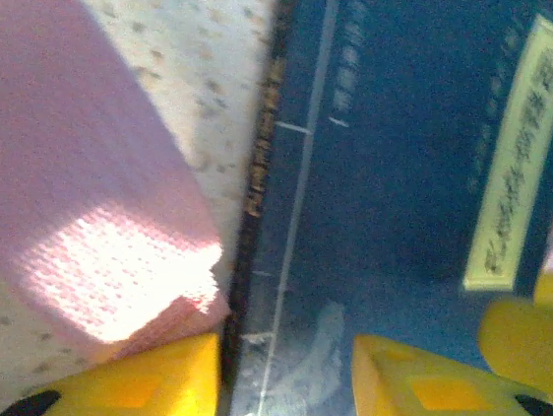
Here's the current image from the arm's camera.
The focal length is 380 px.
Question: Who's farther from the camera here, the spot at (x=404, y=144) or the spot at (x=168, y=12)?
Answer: spot at (x=404, y=144)

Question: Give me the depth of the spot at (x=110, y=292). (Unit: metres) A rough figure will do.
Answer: 0.08

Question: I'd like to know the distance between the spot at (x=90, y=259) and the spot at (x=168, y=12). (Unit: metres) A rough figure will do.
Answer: 0.05

